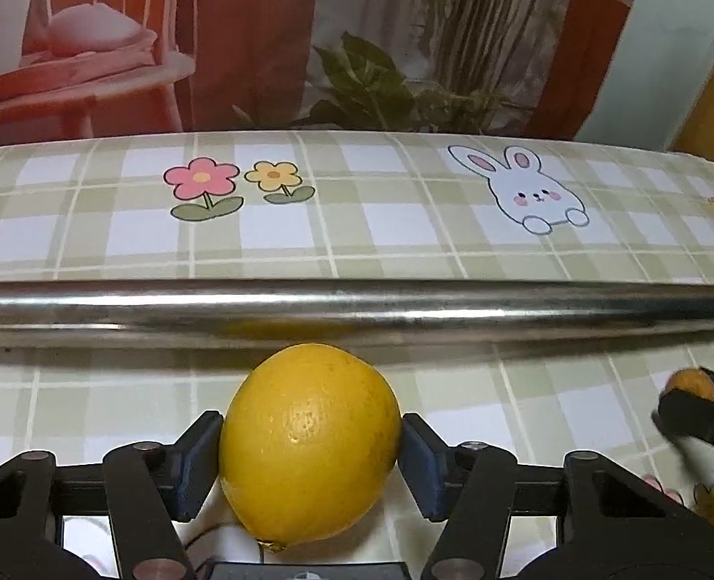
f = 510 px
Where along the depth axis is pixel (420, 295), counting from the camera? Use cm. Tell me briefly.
In camera coordinates, pixel (420, 295) has a depth of 20.1 cm.
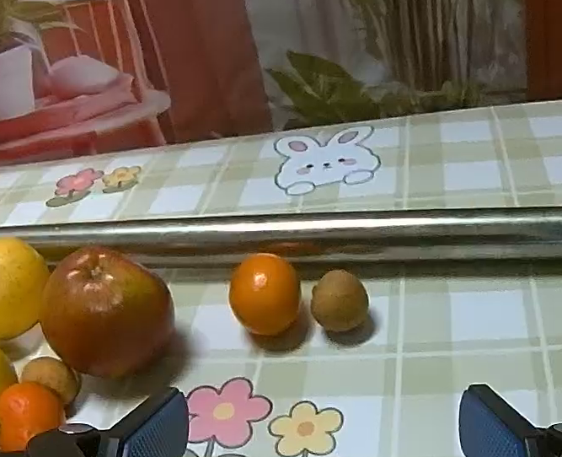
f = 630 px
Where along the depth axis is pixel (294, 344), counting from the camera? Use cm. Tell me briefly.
In camera coordinates, pixel (294, 344) has a depth of 30.0 cm.
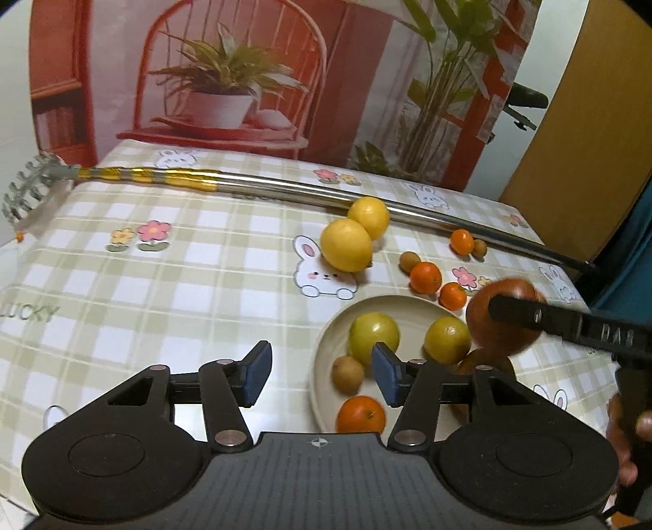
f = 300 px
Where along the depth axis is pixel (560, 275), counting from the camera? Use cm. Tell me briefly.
In camera coordinates, pixel (560, 275) has a depth of 49.5 cm.
